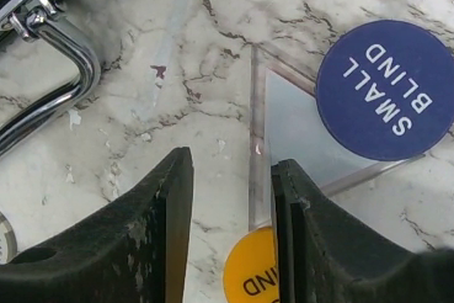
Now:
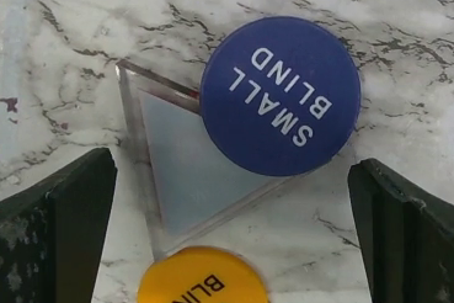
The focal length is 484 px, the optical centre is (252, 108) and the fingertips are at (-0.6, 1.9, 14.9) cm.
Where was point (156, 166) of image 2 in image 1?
[267, 141]
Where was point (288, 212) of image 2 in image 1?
[377, 205]
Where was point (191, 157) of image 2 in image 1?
[299, 134]
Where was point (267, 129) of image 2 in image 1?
[371, 116]
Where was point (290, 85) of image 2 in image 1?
[397, 79]
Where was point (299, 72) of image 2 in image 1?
[406, 69]
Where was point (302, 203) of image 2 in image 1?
[392, 199]
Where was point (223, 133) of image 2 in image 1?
[331, 114]
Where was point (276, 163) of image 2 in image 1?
[374, 147]
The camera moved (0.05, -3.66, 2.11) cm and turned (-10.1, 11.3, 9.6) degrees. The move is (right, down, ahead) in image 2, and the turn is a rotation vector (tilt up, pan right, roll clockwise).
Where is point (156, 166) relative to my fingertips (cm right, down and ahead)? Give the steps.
Match in image 1: (267, 141)
Lens distortion: small
Without the rotation = (267, 141) rotated by (10.1, -11.3, -9.6) degrees = (169, 61)
Shift in y = 61 - 166 = -105 px
Pixels from centre = 61 - 108 = -47 px
Depth = (focal length * move down - pixels from centre * move ahead) / shift = (484 * (-3.66) - (-47) * 2.11) / (-105) = (-1771.44 - (-99.17)) / (-105) = -1672.27 / (-105) = 15.9 cm
Right of the camera = (x - centre x) * depth / focal length = (156 - 252) * 15.9 / 484 = -3.2 cm
Down from the camera = (y - centre y) * depth / focal length = (166 - 108) * 15.9 / 484 = 1.9 cm
From the fingertips = (right, down, depth) - fingertips = (-3.2, 1.9, 15.9) - (-0.6, 1.9, 14.9) = (-2.6, 0.0, 1.0) cm
Between the fingers? maybe
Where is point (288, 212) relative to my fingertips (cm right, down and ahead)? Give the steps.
Match in image 1: (377, 205)
Lens distortion: small
Without the rotation = (377, 205) rotated by (10.1, -11.3, -9.6) degrees = (285, 104)
Shift in y = 104 - 212 = -108 px
Pixels from centre = 104 - 108 = -4 px
Depth = (focal length * move down - pixels from centre * move ahead) / shift = (484 * (-3.66) - (-4) * 2.11) / (-108) = (-1771.44 - (-8.44)) / (-108) = -1763 / (-108) = 16.3 cm
Right of the camera = (x - centre x) * depth / focal length = (288 - 252) * 16.3 / 484 = 1.2 cm
Down from the camera = (y - centre y) * depth / focal length = (212 - 108) * 16.3 / 484 = 3.5 cm
From the fingertips = (right, down, depth) - fingertips = (1.2, 3.5, 16.3) - (-0.6, 1.9, 14.9) = (1.8, 1.6, 1.4) cm
Between the fingers? no
